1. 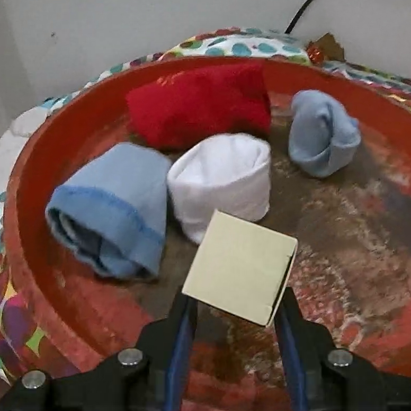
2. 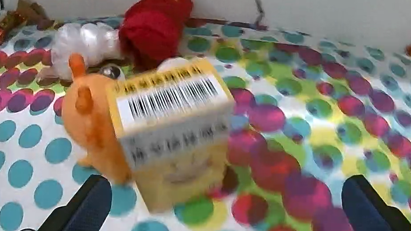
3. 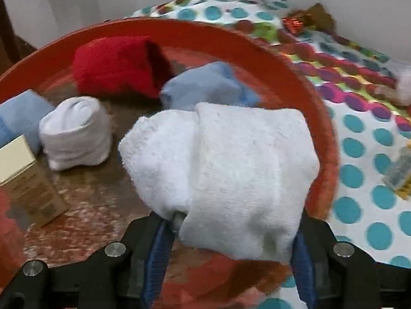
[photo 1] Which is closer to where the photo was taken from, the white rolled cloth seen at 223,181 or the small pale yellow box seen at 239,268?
The small pale yellow box.
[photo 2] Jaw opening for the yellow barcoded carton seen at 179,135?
0.049 m.
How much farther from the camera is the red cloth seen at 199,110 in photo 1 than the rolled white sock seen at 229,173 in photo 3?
0.137 m.
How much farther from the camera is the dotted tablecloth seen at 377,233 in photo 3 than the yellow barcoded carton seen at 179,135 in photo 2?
0.117 m.
